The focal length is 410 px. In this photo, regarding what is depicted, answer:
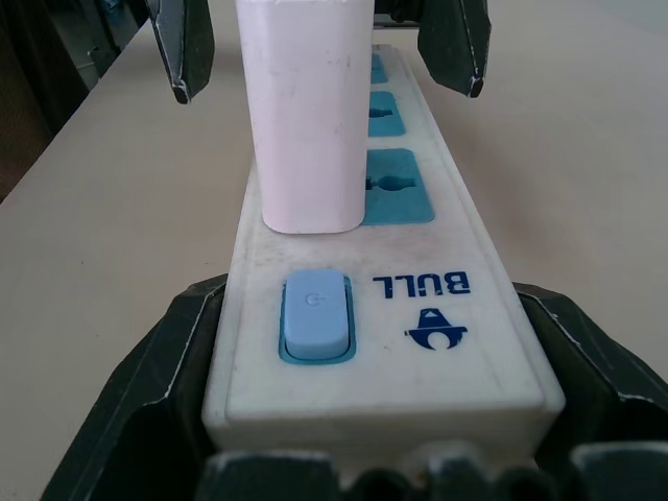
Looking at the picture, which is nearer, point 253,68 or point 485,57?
point 253,68

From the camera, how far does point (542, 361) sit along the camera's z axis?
0.067 metres

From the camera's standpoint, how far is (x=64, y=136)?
0.196 metres

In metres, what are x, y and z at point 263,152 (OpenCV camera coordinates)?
(-0.013, -0.019, 0.081)

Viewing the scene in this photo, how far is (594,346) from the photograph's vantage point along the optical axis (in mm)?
64

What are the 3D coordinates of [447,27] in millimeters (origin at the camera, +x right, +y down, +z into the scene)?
(34, -63, 116)

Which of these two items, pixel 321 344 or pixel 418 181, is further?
pixel 418 181

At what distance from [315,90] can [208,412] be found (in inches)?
2.21

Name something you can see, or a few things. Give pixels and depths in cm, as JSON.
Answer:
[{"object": "blue switch", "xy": [315, 313], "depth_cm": 7.0}, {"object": "power strip", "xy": [418, 303], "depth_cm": 7.7}]

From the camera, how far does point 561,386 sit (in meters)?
0.066

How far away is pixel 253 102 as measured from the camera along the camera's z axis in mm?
76

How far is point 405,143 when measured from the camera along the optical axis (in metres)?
0.119

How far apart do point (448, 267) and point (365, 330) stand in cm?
2.3

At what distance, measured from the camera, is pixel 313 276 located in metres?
0.076

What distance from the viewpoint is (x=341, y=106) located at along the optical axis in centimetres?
7.5

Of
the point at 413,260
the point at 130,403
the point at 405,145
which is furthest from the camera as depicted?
the point at 405,145

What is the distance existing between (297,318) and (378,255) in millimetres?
25
